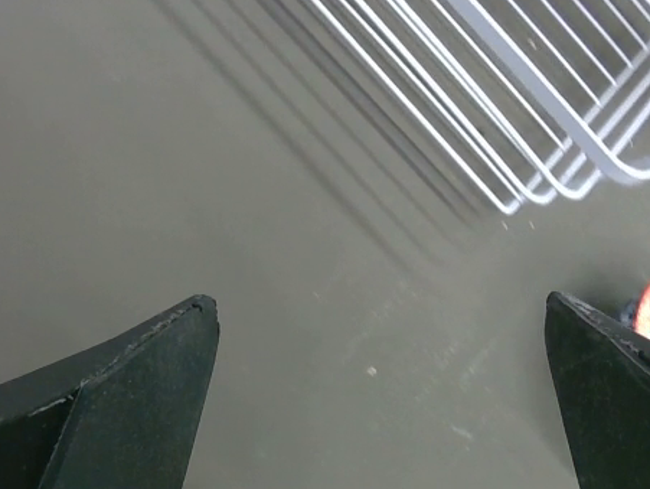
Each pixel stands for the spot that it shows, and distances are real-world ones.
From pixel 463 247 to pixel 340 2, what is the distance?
17.5 centimetres

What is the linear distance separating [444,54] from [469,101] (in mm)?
36

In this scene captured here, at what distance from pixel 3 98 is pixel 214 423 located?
18.4 cm

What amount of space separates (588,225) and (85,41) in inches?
12.82

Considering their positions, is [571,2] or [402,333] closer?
[402,333]

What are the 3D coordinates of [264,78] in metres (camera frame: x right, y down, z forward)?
(-0.034, -0.095, 0.327)

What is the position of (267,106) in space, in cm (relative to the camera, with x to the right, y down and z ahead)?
(-3.2, -7.8, 32.2)

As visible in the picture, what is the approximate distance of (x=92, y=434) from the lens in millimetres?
91

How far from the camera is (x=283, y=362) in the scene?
28.2cm

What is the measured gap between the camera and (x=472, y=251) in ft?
1.099

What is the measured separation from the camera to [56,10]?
302 mm

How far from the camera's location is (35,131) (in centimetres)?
28.0

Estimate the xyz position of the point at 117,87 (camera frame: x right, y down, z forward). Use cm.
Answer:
(-10.7, -8.1, 29.9)

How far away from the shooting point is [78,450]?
87mm

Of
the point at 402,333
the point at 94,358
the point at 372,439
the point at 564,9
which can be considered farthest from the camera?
the point at 564,9

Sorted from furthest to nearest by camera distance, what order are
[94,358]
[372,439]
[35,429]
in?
[372,439], [94,358], [35,429]

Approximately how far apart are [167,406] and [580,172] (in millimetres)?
348

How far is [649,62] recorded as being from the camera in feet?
1.447

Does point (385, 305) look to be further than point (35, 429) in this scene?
Yes

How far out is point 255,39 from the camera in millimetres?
333

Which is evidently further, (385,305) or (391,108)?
(391,108)

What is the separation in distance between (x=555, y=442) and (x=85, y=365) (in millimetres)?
290

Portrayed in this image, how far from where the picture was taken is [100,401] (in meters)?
0.093
